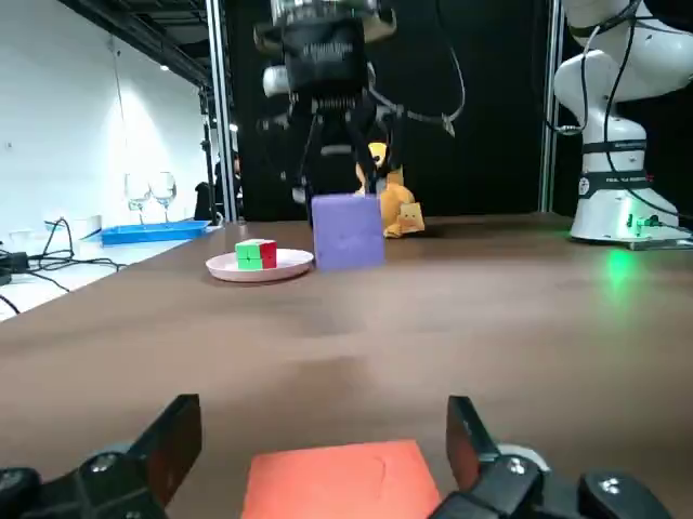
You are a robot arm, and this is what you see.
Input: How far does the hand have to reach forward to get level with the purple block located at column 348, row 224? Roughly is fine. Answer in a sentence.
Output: The approach depth from the fingertips to the purple block located at column 348, row 224 is about 20 centimeters.
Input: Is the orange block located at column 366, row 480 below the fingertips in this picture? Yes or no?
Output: Yes.
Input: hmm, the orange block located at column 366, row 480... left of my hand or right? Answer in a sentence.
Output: To grasp the orange block located at column 366, row 480, the jaws have to slide right.
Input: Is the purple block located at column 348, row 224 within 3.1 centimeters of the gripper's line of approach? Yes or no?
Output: no
